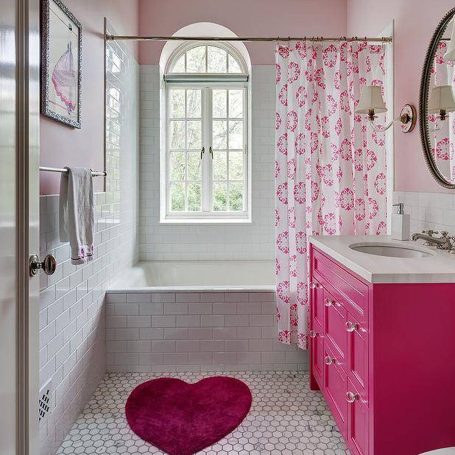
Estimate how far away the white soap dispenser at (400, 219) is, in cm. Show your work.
Opposite edges: (401, 202), (401, 240)
Physical span ~ 19.5 cm
Span in pixels = 240 - 202 = 38 px
Focal length ~ 390 px
Distance = focal length * physical span / span in pixels = 390 * 19.5 / 38 = 200.1 cm
